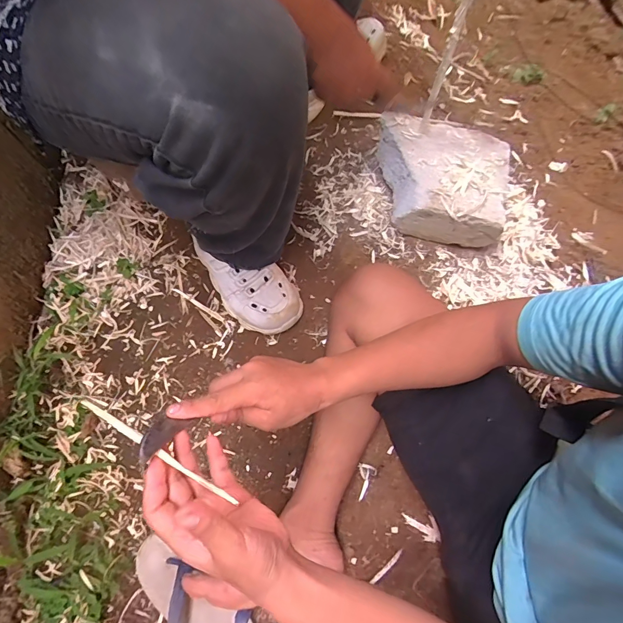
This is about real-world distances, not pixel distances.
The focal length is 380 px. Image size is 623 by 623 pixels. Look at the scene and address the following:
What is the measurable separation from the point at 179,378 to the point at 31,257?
34.0 centimetres

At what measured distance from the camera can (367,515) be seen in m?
0.580

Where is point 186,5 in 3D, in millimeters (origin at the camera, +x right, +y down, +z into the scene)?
(-82, -199, 251)

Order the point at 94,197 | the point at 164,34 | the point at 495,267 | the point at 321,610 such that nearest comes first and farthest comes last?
the point at 164,34 < the point at 321,610 < the point at 495,267 < the point at 94,197

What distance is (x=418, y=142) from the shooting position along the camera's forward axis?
0.639m

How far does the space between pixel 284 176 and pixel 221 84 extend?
4.24 inches

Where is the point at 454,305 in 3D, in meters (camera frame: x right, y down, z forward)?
(0.219, -0.009, 0.585)

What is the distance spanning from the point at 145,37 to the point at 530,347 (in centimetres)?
40.2

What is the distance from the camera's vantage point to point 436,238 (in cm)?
62.4

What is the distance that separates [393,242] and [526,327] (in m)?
0.300

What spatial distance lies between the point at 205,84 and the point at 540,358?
36.4cm

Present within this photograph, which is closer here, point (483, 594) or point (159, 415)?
point (483, 594)

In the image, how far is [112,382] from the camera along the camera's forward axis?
0.646 meters

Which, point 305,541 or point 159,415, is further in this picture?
point 159,415

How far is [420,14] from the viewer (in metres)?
0.955

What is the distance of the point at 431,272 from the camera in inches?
23.98

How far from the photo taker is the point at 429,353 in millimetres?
408

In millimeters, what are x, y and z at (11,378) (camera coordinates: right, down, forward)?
(-469, 105, 589)

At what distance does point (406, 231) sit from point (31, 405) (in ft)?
2.170

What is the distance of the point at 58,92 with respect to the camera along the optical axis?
34.5cm

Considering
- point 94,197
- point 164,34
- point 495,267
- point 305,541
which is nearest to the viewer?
point 164,34

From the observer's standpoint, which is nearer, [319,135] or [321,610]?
[321,610]

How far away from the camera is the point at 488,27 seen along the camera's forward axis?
1.057 meters
